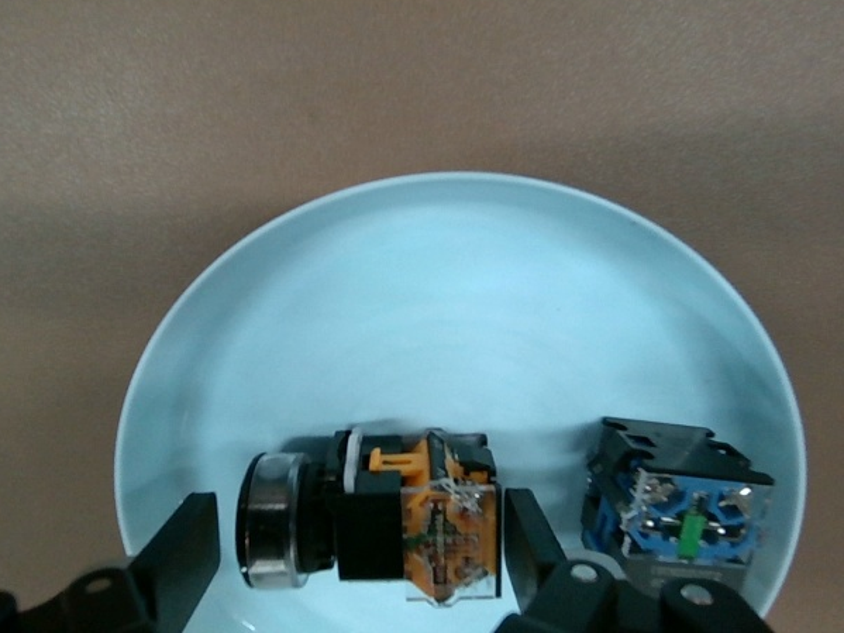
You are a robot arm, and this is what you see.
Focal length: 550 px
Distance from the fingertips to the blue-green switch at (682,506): 87 millimetres.
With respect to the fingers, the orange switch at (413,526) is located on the right.
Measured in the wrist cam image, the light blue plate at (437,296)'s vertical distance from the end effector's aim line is 65 millimetres up.
